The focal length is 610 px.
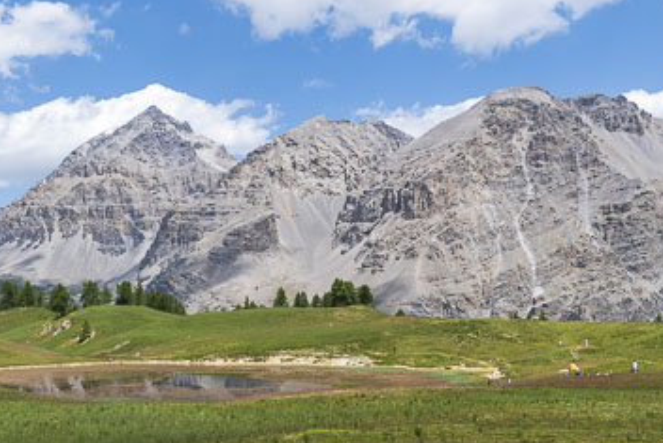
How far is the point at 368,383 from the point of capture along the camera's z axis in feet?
244

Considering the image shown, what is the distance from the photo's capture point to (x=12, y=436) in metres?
33.7

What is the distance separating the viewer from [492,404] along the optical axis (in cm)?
4882

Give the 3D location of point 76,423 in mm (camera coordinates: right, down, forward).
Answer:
(-17533, 14022, 40002)

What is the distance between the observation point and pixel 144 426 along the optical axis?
126ft

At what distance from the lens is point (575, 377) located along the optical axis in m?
64.6

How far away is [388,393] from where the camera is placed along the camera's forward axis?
5993 centimetres

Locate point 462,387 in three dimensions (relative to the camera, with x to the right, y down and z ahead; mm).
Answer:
(13904, 17981, 62909)

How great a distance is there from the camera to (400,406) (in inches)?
1917

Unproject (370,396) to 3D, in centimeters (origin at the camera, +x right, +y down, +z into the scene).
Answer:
(370, 1717, 5674)

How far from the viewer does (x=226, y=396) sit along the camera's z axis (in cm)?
6674

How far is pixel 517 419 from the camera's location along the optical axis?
4075 cm

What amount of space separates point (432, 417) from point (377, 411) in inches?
192
